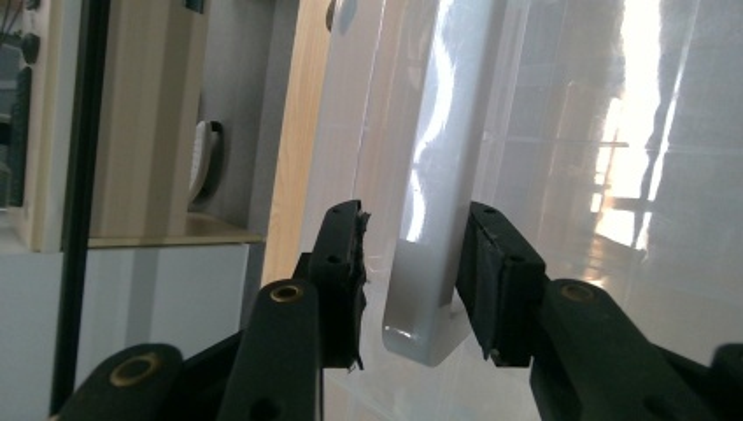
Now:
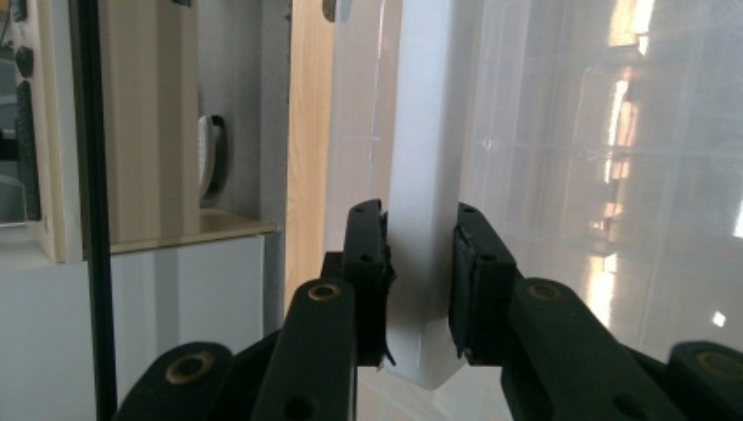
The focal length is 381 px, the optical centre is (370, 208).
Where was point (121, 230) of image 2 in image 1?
[104, 225]
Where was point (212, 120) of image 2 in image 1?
[211, 125]
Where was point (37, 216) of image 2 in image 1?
[19, 202]
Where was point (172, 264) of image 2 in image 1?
[152, 263]
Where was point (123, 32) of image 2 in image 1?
[133, 30]
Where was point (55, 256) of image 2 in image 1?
[30, 245]
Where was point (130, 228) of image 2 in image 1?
[113, 224]
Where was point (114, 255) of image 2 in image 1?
[93, 249]
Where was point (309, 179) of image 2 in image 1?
[295, 184]
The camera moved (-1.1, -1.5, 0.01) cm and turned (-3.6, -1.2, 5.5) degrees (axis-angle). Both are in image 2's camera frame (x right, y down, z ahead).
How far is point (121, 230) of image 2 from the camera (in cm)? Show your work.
In image 1: (104, 225)
Lens distortion: small
Corrected for the turn = (104, 225) rotated by (3.6, 1.2, -5.5) degrees = (118, 226)
Shift in y = 226 − 230 = -4 px, too small to triangulate
Depth ≈ 119.9 cm
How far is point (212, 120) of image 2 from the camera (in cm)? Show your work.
In image 1: (211, 125)
Lens distortion: small
Corrected for the turn = (211, 125) rotated by (3.6, 1.2, -5.5) degrees = (210, 116)
Shift in y = 116 − 120 = -4 px, too small to triangulate
Depth ≈ 185.7 cm
